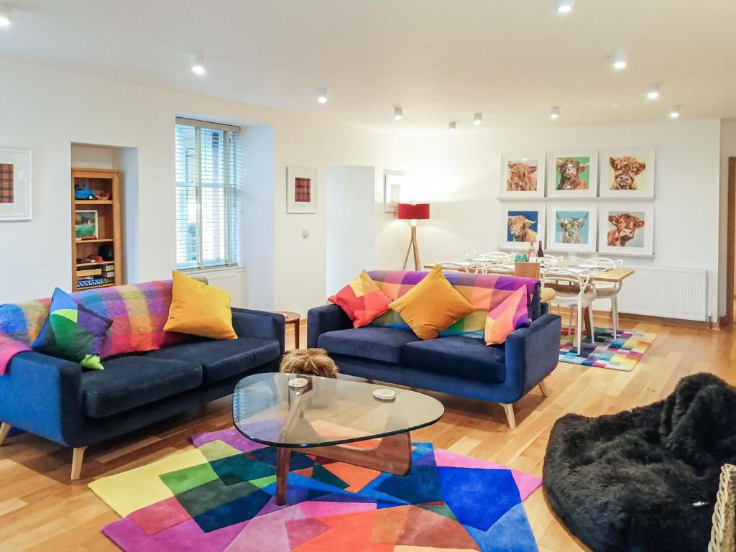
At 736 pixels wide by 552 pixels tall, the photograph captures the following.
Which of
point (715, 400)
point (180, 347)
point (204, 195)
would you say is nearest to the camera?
point (715, 400)

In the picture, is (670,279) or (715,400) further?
(670,279)

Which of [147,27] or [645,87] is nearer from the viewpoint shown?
[147,27]

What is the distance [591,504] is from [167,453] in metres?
2.24

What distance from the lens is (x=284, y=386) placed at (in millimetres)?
3375

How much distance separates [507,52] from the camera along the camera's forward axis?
4227mm

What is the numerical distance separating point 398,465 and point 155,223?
376cm

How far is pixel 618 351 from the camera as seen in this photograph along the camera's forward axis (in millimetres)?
6082

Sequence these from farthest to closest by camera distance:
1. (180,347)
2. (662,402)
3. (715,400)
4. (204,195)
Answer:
(204,195) > (180,347) > (662,402) > (715,400)

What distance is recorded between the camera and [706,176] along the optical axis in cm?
728

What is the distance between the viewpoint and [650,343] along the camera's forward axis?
647 cm

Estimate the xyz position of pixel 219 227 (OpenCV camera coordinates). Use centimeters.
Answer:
(-168, -55, 705)

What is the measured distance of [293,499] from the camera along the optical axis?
2955 mm

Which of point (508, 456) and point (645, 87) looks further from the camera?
point (645, 87)

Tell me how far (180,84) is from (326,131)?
2387mm

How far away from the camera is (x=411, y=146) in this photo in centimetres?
914

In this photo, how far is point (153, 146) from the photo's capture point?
18.7 ft

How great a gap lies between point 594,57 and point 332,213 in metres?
4.85

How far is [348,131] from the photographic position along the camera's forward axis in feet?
26.1

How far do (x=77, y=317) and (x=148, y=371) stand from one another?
56cm

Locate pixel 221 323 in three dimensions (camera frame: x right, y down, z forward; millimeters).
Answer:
(-1034, 336, 4375)

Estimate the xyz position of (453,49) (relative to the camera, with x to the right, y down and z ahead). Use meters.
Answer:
(0.58, -1.52, 4.18)

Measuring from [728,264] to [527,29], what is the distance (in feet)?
17.3
